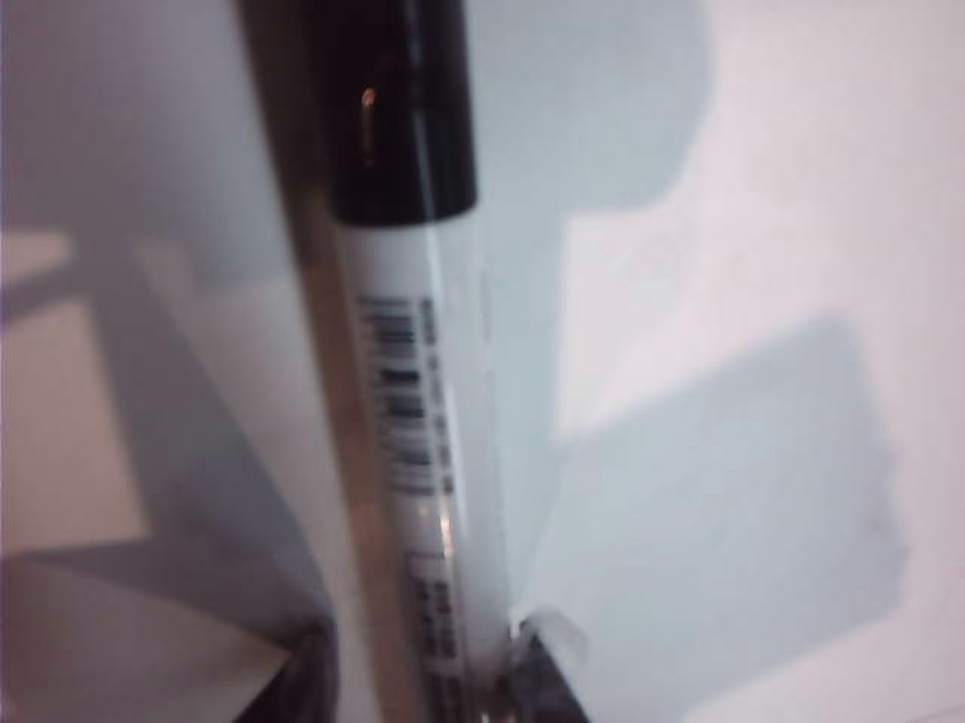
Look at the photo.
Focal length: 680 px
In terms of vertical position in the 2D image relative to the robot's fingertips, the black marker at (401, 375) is further up.
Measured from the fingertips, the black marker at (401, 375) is 1.6 inches away.
